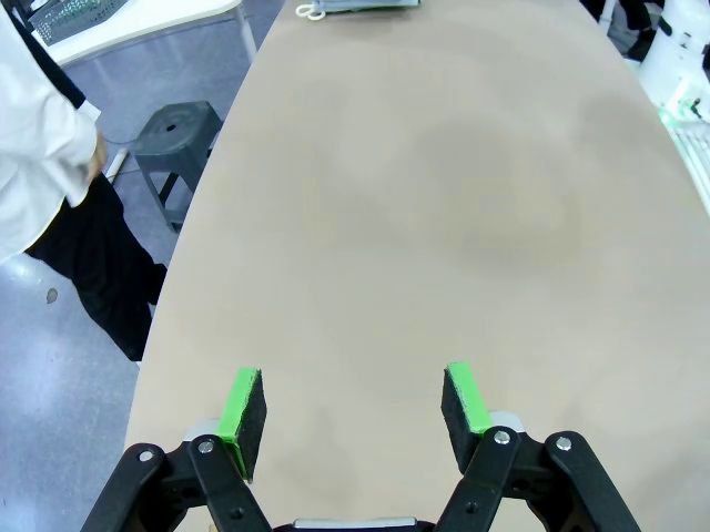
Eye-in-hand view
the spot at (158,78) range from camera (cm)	218.3
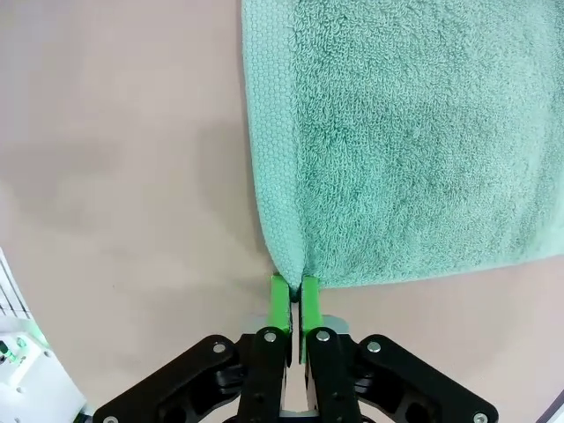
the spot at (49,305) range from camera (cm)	15.6
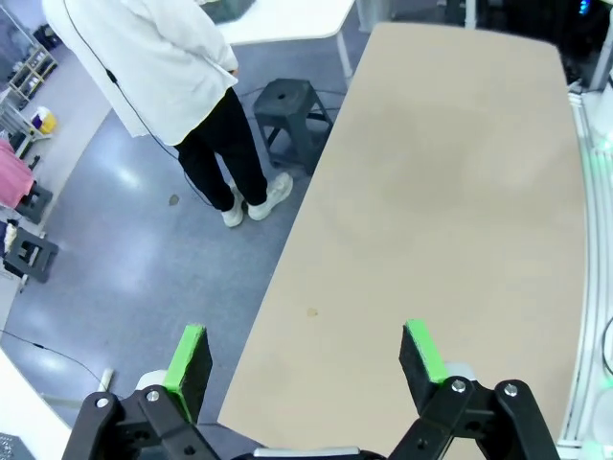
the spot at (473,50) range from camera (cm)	81.6
